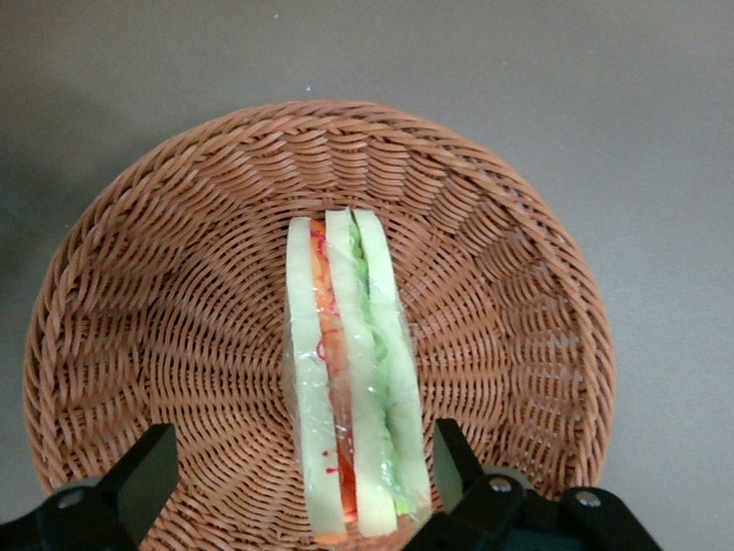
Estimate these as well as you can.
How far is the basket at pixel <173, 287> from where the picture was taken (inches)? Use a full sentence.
The basket at pixel <173, 287> appears at a camera distance of 9.8in.
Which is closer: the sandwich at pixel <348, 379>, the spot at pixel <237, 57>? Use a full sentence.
Looking at the sandwich at pixel <348, 379> and the spot at pixel <237, 57>, the camera sits closer to the sandwich at pixel <348, 379>.
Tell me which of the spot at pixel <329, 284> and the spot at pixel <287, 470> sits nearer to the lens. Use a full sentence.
Between the spot at pixel <287, 470> and the spot at pixel <329, 284>, the nearer to the camera turns out to be the spot at pixel <329, 284>.
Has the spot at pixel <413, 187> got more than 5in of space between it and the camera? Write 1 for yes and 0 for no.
1
